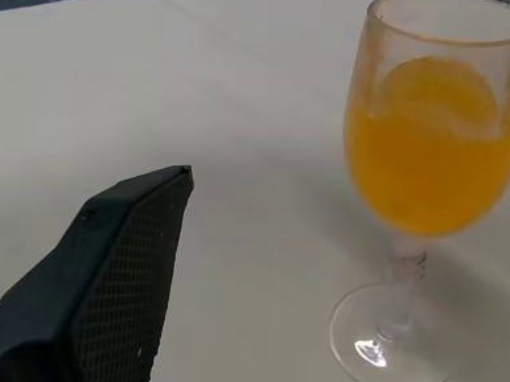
width of the drink at pixel 431,142 in scene - 6.2 cm
depth at the drink at pixel 431,142 - 17.2 cm
